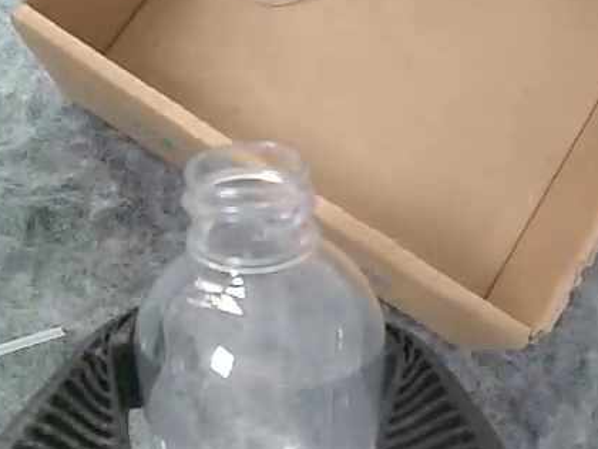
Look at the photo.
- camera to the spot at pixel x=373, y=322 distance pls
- The spot at pixel x=373, y=322 lies at roughly 4.9in from the camera.
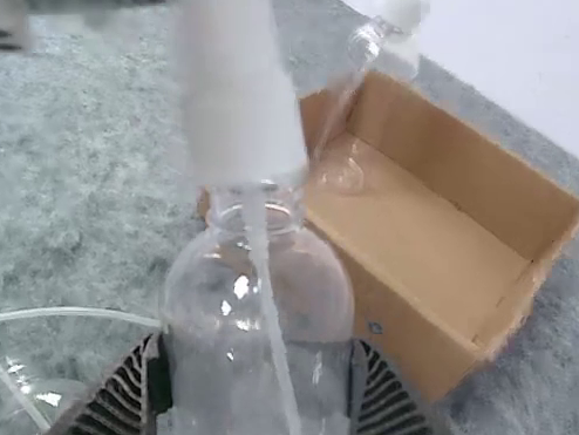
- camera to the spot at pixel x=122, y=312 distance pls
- The spot at pixel x=122, y=312 lies at roughly 10.6in from the camera.
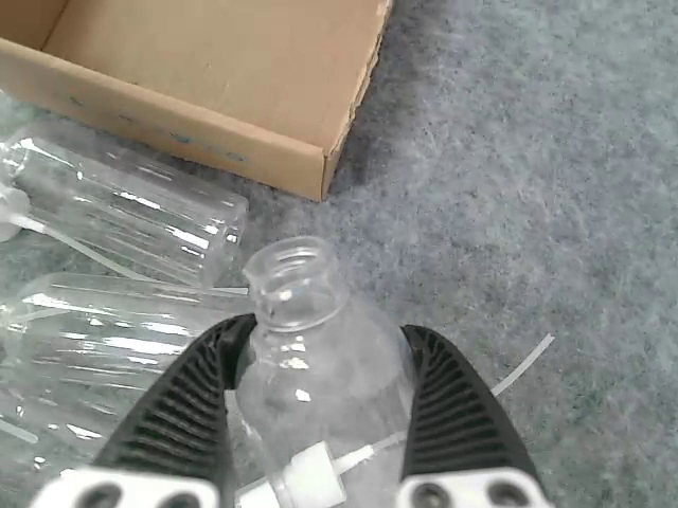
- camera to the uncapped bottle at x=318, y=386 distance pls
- The uncapped bottle at x=318, y=386 lies at roughly 4.6in from the camera.
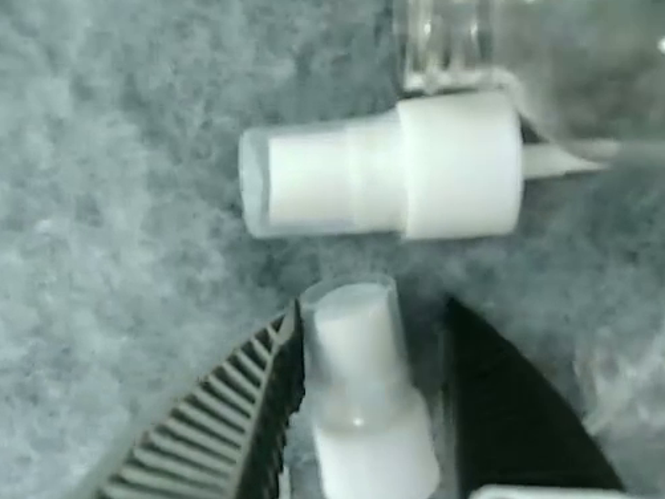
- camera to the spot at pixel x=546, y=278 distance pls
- The spot at pixel x=546, y=278 lies at roughly 4.2in from the camera.
